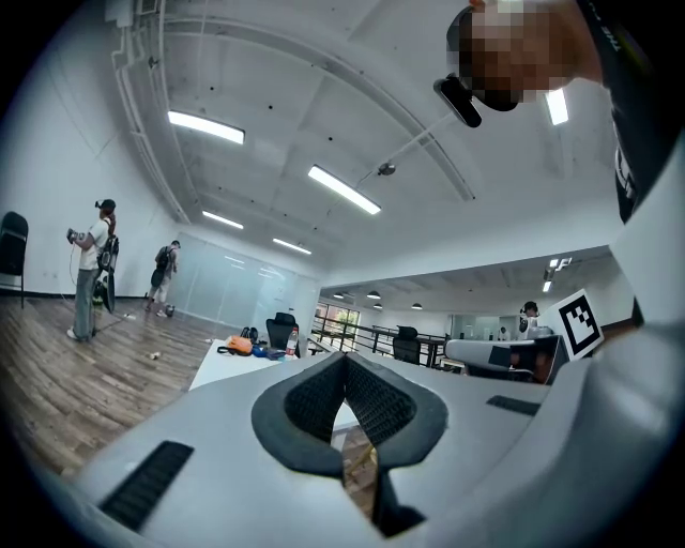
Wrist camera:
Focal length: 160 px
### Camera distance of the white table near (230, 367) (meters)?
It's about 0.663 m away.

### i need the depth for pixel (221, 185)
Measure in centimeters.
Somewhere near 394.4 cm.

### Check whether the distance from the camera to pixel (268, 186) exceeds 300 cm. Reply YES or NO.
YES

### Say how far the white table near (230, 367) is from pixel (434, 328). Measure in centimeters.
The distance is about 603.8 cm.

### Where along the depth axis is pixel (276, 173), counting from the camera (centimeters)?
It's 337.8 cm away.

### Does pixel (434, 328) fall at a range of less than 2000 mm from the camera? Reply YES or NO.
NO

